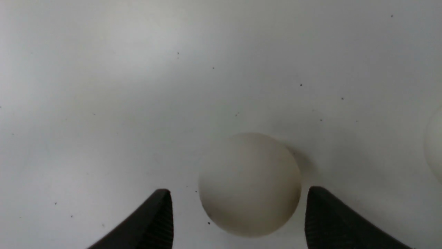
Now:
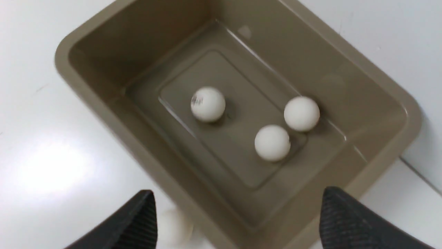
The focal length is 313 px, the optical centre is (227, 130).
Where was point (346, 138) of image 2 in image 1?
out of view
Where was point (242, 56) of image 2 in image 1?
out of view
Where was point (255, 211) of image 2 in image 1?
out of view
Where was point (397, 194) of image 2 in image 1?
out of view
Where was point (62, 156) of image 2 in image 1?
out of view
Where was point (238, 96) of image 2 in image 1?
out of view
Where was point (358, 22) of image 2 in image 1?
out of view
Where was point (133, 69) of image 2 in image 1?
out of view
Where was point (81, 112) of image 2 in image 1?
out of view
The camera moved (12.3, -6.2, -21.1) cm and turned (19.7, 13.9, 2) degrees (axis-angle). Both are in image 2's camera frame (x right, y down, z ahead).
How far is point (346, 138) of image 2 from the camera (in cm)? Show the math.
Match in image 1: out of view, so can't triangulate
Depth ~ 38.0 cm
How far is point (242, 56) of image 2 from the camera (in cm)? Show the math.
Match in image 1: out of view, so can't triangulate
Depth ~ 41.2 cm
